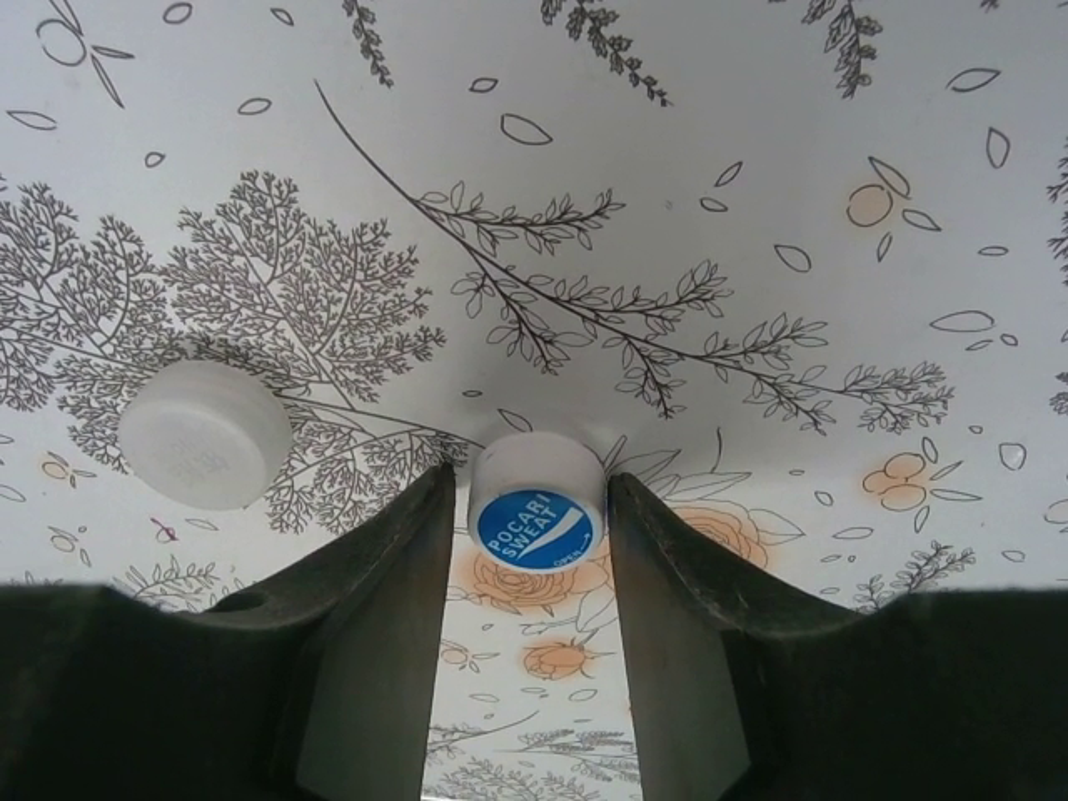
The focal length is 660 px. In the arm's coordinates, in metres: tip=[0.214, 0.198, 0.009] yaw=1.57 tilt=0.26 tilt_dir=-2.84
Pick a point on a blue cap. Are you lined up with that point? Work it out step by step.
Blue cap: at (534, 526)
Where the gripper would land: (529, 482)
Error right in the picture ≈ 0.003 m
Error up in the picture ≈ 0.002 m
Picture right, in the arm's axes = (cos(yaw), sin(yaw)) = (cos(1.57), sin(1.57)) = (0.001, 1.000)
Picture up, in the arm's axes = (-sin(yaw), cos(yaw)) = (-1.000, 0.001)
Move = error right × picture right + error up × picture up = 0.003 × (0.001, 1.000) + 0.002 × (-1.000, 0.001) = (-0.002, 0.003) m
Goal = tip + move = (0.214, 0.198) + (-0.002, 0.003) = (0.212, 0.201) m
Length of the move = √((-0.002)² + 0.003²) = 0.004 m
Lined up (within 0.02 m)? 0.004 < 0.02, so yes
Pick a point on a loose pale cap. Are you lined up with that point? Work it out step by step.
Loose pale cap: at (206, 434)
Where the gripper would land: (529, 482)
Error right in the picture ≈ -0.062 m
Error up in the picture ≈ 0.022 m
Picture right, in the arm's axes = (cos(yaw), sin(yaw)) = (cos(1.57), sin(1.57)) = (0.001, 1.000)
Picture up, in the arm's axes = (-sin(yaw), cos(yaw)) = (-1.000, 0.001)
Move = error right × picture right + error up × picture up = -0.062 × (0.001, 1.000) + 0.022 × (-1.000, 0.001) = (-0.022, -0.062) m
Goal = tip + move = (0.214, 0.198) + (-0.022, -0.062) = (0.192, 0.136) m
Length of the move = √((-0.022)² + (-0.062)²) = 0.066 m
Lined up (within 0.02 m)? 0.066 ≥ 0.02, so no
